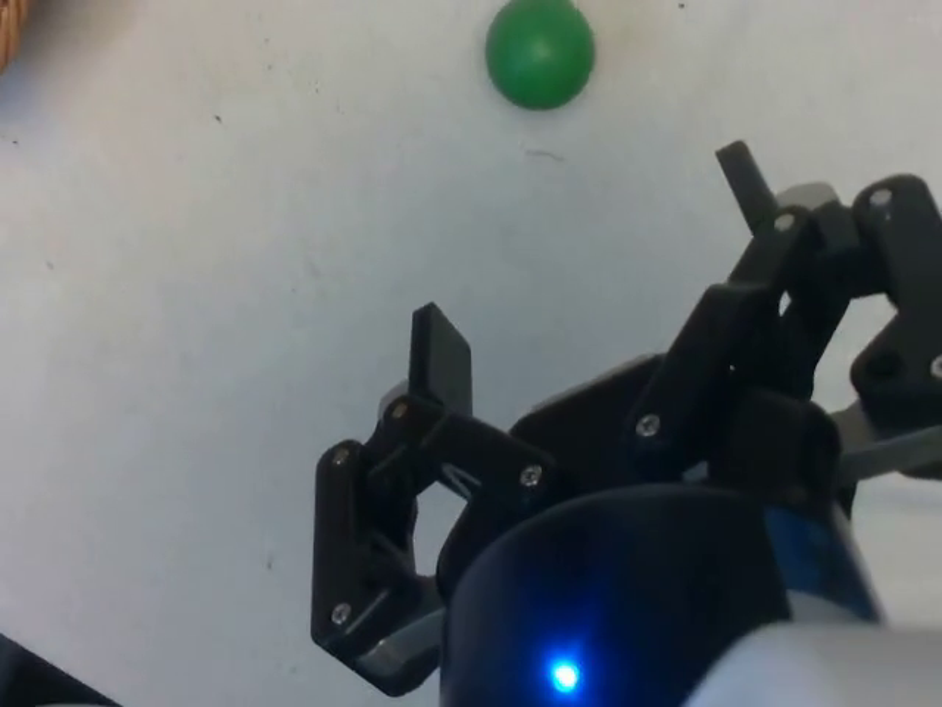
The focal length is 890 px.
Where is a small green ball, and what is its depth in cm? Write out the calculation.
Location: (540, 50)
Edge pixels: (486, 55), (595, 55)
Size in the image = 595 - 486 = 109 px
Real size ≈ 4.2 cm
Distance = focal length · real size / size in the image = 890 · 4.2 / 109 = 34.3 cm
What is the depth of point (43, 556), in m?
0.606
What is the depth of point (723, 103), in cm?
39.3
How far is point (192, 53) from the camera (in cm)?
38.6
